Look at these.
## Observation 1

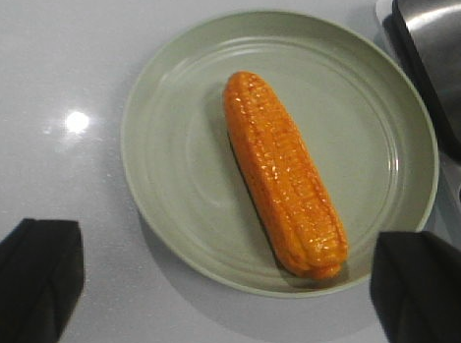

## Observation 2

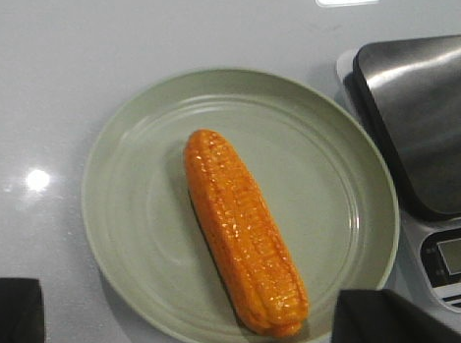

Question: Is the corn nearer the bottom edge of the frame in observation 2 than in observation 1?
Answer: yes

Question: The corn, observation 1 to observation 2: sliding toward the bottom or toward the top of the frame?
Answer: toward the bottom

